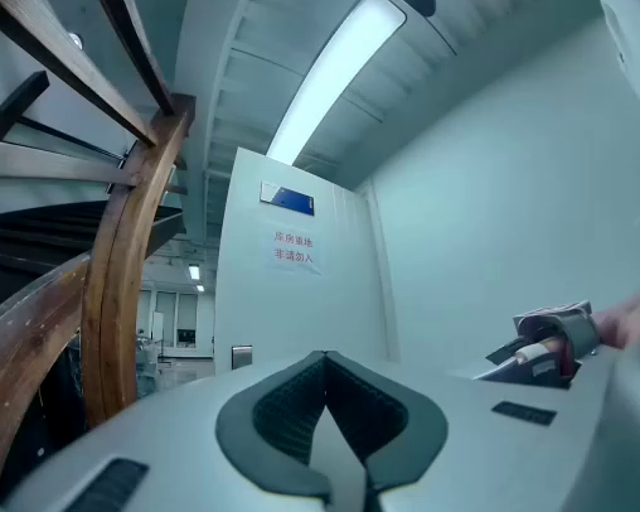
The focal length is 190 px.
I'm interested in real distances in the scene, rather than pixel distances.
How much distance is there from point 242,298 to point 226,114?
1.360 metres

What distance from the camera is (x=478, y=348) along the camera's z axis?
609 millimetres

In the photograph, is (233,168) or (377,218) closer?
(233,168)

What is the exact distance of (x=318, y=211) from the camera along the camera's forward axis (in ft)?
3.281

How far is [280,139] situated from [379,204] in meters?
0.761

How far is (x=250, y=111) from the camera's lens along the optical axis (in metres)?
1.161

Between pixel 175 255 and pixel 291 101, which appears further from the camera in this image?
pixel 175 255

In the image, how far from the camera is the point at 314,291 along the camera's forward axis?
0.842 m

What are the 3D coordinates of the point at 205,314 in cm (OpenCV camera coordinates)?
(-269.0, 137.1, 399.2)

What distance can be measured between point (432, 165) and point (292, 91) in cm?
102.1

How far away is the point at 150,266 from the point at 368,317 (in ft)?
15.240

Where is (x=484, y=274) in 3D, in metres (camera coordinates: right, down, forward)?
(0.686, 0.073, 0.644)

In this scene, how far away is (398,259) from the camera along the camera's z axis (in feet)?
3.419

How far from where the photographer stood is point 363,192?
1.331 m

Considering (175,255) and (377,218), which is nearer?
(377,218)

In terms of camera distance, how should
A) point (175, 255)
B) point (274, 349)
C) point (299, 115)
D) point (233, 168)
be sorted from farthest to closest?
point (175, 255), point (299, 115), point (233, 168), point (274, 349)

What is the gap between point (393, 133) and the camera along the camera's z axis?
1144 millimetres

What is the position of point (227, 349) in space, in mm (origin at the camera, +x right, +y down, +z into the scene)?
(-316, 319, 571)

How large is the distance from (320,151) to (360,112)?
0.478 metres

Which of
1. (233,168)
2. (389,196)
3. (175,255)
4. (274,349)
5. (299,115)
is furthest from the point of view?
(175,255)

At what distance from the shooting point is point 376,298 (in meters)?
1.067

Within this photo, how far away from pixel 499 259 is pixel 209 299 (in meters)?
4.977

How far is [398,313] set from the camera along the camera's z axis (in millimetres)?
993
